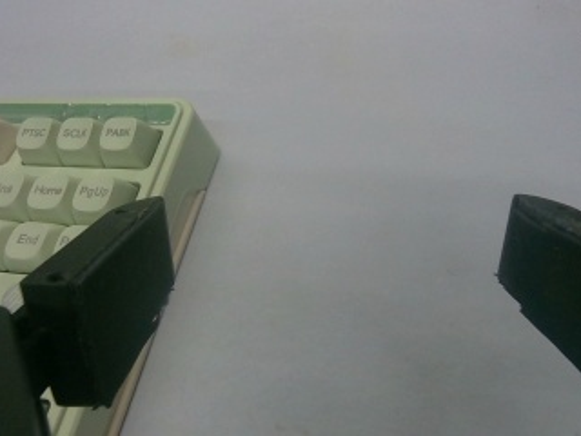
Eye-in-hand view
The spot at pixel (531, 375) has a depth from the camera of 11.9 centimeters.
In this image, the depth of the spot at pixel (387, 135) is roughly 18.4 centimeters.
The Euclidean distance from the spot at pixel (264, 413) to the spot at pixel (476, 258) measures 9.2 centimeters.
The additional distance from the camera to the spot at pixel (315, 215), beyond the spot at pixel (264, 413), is 4.0 centimeters.
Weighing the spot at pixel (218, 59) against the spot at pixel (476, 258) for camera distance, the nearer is the spot at pixel (476, 258).
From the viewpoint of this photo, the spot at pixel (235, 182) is 18.2 centimeters away.
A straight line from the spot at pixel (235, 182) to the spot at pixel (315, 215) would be 4.2 centimeters long.
